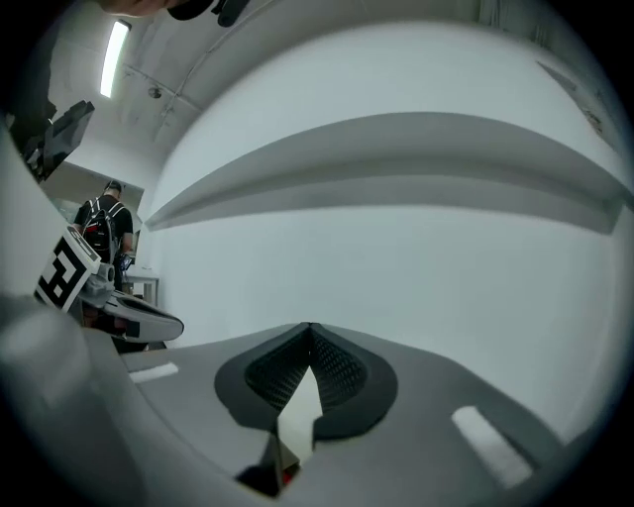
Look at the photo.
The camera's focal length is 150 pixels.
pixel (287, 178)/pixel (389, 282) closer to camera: Pixel (389, 282)
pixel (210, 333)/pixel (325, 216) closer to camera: Pixel (325, 216)
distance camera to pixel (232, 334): 57cm
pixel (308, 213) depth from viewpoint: 50cm
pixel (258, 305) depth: 53cm
